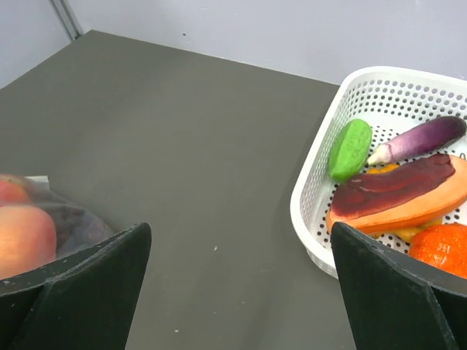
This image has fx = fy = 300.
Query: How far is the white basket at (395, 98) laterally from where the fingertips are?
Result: right 24.4 centimetres
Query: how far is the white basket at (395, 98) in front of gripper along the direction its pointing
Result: approx. 34.3 centimetres
